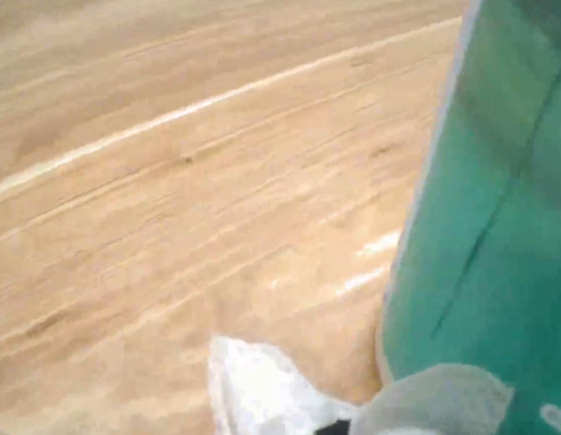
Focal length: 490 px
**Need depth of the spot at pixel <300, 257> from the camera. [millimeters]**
172

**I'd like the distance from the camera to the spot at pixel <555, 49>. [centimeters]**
5.5

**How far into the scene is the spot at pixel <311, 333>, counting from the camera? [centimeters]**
15.1

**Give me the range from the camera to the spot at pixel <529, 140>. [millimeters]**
61

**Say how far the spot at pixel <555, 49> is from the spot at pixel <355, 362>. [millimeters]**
109

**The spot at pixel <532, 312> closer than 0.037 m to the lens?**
No

